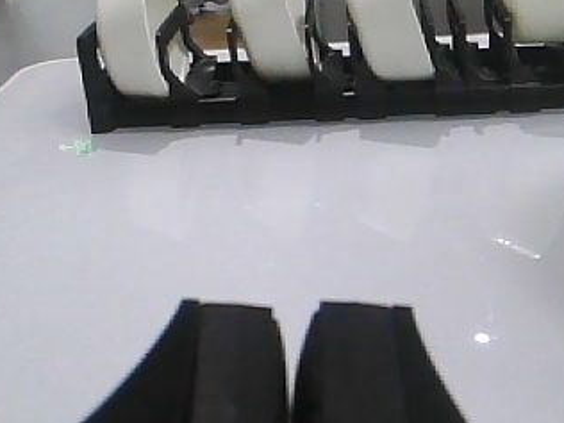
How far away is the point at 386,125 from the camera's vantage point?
2.261ft

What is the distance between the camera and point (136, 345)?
447 millimetres

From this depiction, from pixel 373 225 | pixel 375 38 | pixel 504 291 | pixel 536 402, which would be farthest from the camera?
pixel 375 38

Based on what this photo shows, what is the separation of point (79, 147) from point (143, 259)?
0.663 feet

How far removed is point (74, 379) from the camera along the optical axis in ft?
1.396

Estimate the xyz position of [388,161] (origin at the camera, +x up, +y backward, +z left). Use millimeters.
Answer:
(36, -627, -77)

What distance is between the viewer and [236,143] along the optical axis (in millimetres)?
678

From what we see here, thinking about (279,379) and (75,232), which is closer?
(279,379)

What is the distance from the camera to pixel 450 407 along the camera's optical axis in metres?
0.095

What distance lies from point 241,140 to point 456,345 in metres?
0.307

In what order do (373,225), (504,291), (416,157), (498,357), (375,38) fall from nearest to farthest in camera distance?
(498,357)
(504,291)
(373,225)
(416,157)
(375,38)

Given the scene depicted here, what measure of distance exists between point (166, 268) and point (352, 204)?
0.133m

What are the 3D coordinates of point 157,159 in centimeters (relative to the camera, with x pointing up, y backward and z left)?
(3.9, -66.1, 9.4)

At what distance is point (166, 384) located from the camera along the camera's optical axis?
95 millimetres

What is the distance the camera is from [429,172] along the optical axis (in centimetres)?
60.7

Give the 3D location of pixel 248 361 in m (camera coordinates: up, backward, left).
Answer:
(-0.017, -0.101, 0.004)

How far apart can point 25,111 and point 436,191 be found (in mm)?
396

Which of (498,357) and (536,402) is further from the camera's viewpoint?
(498,357)

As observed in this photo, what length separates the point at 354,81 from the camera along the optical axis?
713mm

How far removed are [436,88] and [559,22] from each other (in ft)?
0.348

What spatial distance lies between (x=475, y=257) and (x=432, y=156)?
0.481 feet

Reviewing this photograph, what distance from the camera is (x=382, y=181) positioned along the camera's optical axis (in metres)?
0.601

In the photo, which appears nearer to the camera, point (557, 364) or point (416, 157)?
point (557, 364)
